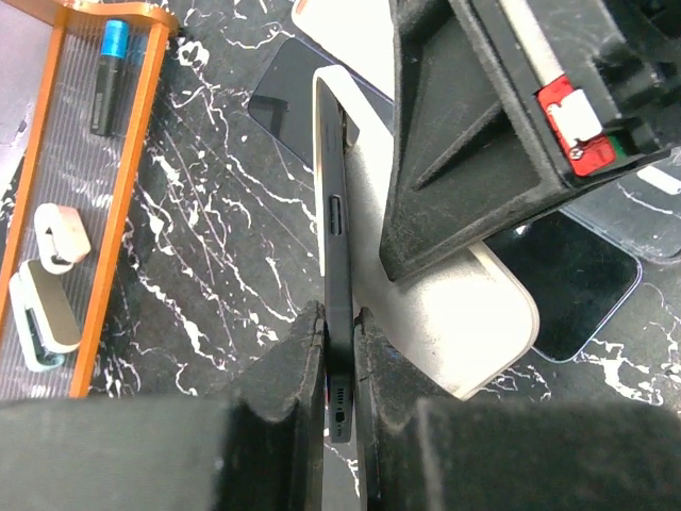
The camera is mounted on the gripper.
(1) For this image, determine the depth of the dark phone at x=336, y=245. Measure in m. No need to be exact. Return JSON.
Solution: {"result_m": 0.15}
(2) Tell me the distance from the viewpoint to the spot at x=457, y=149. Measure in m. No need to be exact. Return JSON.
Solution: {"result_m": 0.12}
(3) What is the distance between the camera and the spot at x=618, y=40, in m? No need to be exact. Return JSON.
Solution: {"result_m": 0.08}
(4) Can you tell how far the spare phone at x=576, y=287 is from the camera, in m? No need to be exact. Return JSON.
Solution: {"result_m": 0.25}
